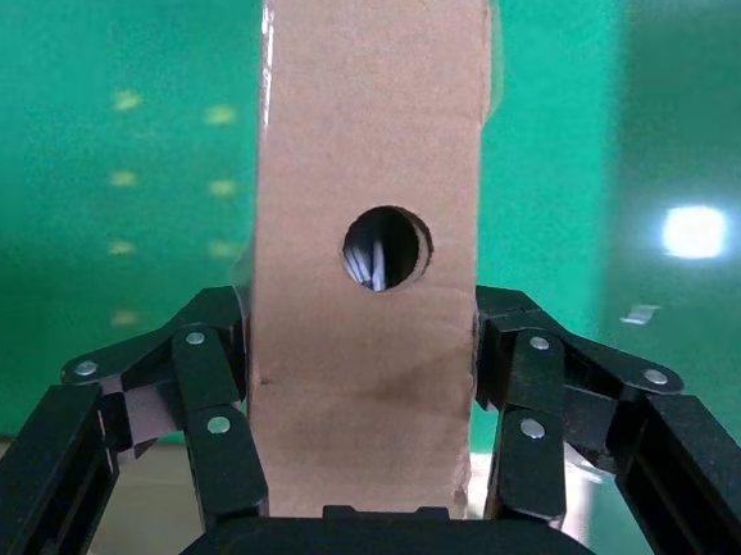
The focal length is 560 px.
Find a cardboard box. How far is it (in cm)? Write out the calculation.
Position in the image: (376, 48)
Endpoints: (256, 221), (475, 231)
Apparent size = √((475 − 256)² + (231 − 221)²) = 219 px
Physical size ≈ 4.9 cm
Distance from the camera = focal length × physical size / apparent size = 560 × 4.9 / 219 = 12.5 cm
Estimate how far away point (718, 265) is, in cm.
52.6
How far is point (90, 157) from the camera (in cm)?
41.9
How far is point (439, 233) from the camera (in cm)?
12.4
